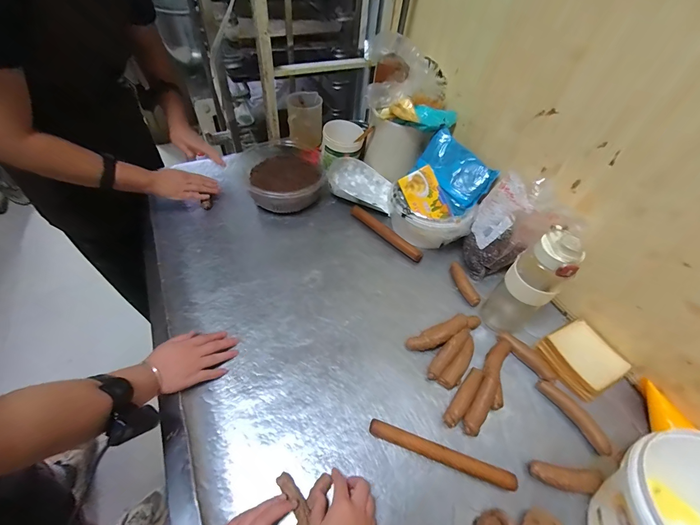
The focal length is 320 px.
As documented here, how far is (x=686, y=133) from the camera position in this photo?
1.503ft

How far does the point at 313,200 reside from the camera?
2.883 feet

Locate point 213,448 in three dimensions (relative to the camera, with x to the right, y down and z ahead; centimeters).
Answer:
(-22.6, 30.8, 52.4)

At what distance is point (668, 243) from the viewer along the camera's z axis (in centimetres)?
51.2

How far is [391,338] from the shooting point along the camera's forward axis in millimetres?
660

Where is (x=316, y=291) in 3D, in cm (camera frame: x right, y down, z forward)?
(-7.6, 6.6, 72.3)

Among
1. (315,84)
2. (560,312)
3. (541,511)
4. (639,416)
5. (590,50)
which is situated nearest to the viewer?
(541,511)

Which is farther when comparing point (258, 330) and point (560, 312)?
point (560, 312)

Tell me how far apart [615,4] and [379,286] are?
0.623 metres

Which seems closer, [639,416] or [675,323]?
[675,323]

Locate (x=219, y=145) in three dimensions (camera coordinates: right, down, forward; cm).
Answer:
(-59.3, -53.0, 144.0)

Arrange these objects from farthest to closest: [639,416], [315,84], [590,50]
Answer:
1. [315,84]
2. [639,416]
3. [590,50]

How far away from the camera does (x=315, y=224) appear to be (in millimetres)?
857

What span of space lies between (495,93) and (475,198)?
238 mm

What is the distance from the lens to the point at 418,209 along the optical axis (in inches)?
31.40

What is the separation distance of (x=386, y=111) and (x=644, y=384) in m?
0.815

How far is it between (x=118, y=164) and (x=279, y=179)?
39.4 cm

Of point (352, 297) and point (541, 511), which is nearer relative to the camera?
point (541, 511)

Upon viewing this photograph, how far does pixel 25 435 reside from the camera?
34.4 centimetres

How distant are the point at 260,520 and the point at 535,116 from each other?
855mm

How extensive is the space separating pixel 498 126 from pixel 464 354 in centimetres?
52.6

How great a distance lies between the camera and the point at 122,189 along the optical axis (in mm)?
775

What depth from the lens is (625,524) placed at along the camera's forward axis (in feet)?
1.345
